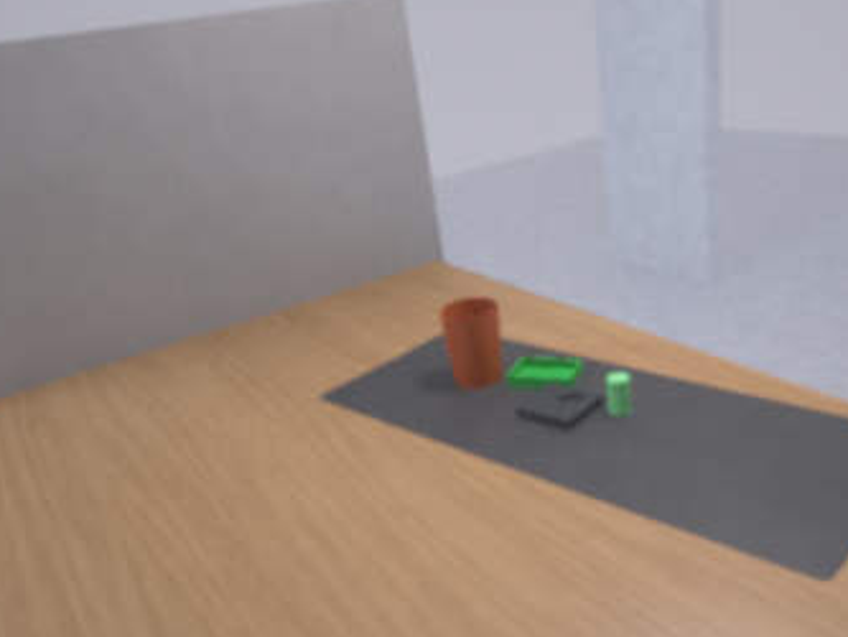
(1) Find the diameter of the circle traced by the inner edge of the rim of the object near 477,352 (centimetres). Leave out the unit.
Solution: 7.4
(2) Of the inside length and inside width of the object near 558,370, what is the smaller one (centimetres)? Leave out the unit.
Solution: 5.3
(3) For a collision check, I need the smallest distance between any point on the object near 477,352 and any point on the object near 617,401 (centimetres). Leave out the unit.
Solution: 16.9
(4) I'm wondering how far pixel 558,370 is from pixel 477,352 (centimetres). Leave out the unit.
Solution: 11.6
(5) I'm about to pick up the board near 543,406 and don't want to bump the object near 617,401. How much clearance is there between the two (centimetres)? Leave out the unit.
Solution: 1.3
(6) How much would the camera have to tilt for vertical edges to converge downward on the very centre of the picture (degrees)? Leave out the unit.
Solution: 70
